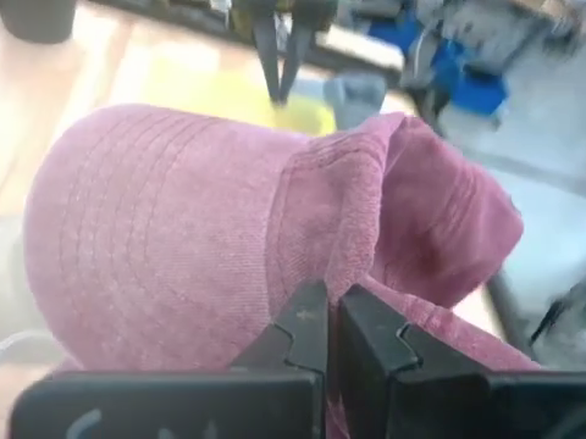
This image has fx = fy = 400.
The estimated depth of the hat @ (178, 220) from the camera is 11.3 cm.
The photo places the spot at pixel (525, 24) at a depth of 252.0 cm.
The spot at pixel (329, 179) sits 11.2 cm from the camera.
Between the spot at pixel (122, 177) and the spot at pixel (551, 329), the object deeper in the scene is the spot at pixel (551, 329).
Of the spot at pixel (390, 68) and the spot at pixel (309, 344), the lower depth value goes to the spot at pixel (309, 344).
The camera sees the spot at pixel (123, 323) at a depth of 10.9 cm.
